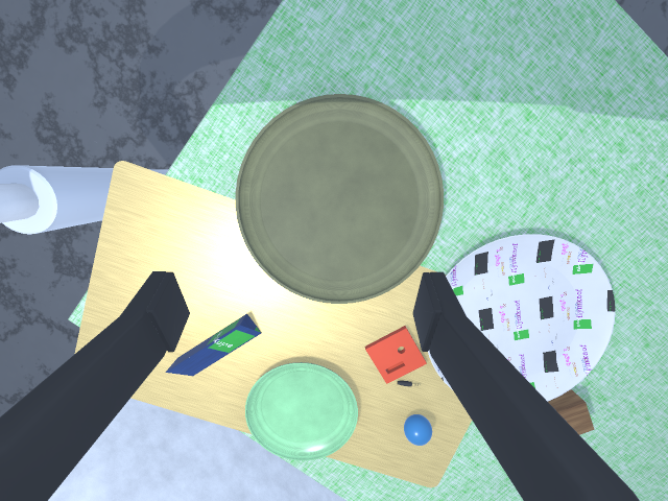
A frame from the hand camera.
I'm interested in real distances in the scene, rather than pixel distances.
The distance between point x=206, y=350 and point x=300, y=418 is 0.187 meters.
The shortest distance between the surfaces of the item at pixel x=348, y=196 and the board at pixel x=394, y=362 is 0.068 meters.
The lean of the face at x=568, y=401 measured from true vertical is 1°.
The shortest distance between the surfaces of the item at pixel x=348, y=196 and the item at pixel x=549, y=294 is 0.039 meters.
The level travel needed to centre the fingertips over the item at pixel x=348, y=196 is 0.020 meters.
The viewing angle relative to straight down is 13°.
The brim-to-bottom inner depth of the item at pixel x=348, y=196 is 0.015 meters.
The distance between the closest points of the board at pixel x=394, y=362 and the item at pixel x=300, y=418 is 0.050 meters.
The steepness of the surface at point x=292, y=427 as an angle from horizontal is 0°.
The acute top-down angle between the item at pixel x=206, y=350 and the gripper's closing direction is 34°.
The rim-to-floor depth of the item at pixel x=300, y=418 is 0.014 meters.
